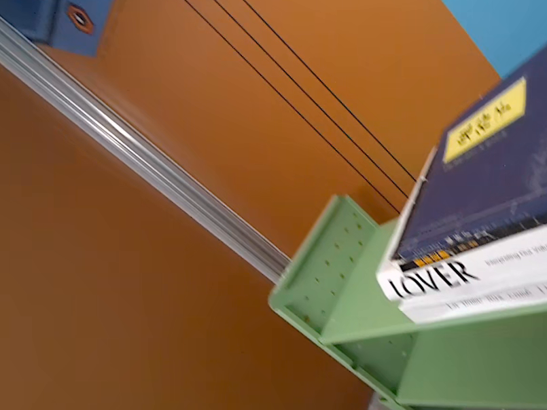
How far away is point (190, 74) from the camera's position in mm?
780

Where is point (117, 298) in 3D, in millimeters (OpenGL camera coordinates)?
(-244, -150, -870)

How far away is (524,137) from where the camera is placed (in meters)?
0.272

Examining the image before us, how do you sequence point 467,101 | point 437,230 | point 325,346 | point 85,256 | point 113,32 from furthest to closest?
point 85,256 → point 113,32 → point 325,346 → point 467,101 → point 437,230

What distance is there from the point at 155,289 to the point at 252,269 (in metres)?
0.184

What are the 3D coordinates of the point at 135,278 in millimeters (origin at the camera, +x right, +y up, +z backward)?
(-221, -123, -892)

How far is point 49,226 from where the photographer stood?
0.870 m

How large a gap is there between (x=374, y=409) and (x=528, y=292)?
26.67 inches

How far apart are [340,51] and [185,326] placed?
545 millimetres

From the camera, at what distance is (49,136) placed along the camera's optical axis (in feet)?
3.028

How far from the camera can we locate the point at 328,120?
688 millimetres

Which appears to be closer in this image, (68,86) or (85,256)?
(85,256)

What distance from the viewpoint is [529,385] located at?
43.5cm

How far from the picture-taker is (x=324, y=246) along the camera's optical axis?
665 mm

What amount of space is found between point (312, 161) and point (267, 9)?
0.228 meters

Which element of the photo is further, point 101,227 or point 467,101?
point 101,227

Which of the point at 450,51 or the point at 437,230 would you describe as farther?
the point at 450,51

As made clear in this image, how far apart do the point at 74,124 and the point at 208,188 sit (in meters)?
0.238

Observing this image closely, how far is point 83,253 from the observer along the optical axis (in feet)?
2.868

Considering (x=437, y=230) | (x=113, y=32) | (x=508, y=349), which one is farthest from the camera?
(x=113, y=32)

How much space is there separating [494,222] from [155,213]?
2.520 ft

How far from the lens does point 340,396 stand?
0.962 m

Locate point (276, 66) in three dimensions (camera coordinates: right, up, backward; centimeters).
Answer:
(1.2, 18.0, -67.6)
